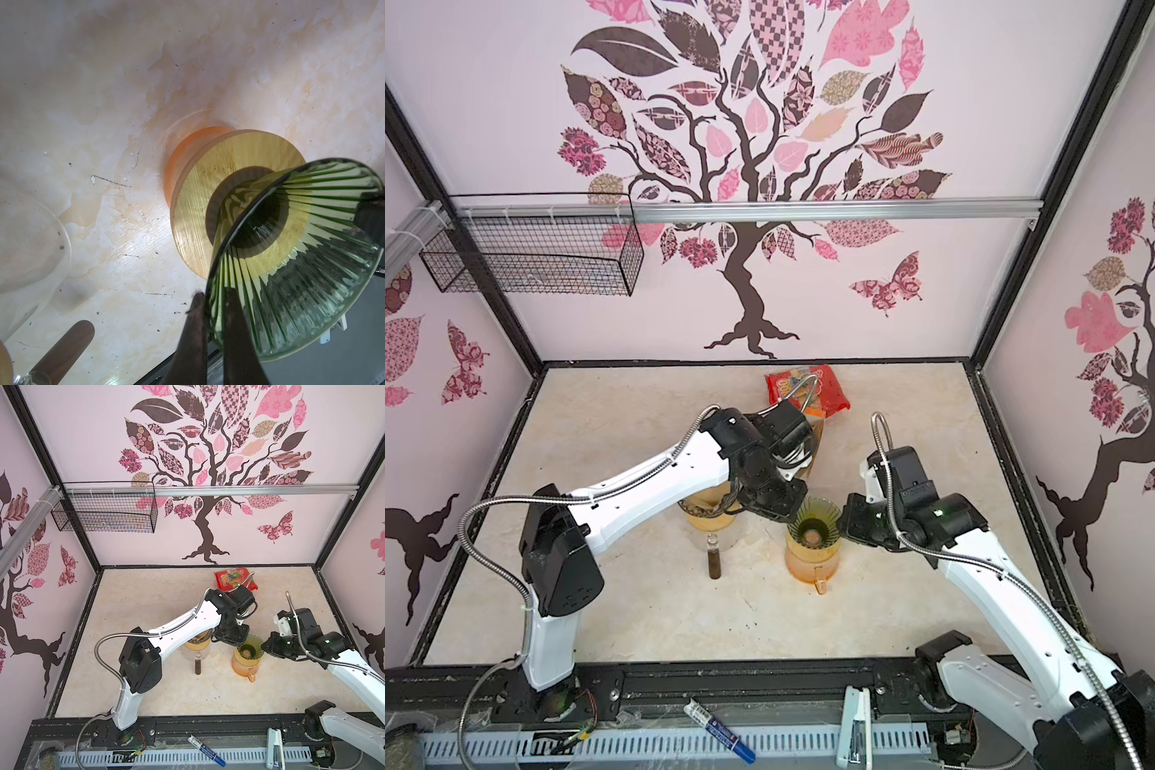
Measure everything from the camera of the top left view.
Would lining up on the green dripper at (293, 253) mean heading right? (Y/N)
Y.
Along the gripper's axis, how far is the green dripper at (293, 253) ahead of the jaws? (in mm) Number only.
43
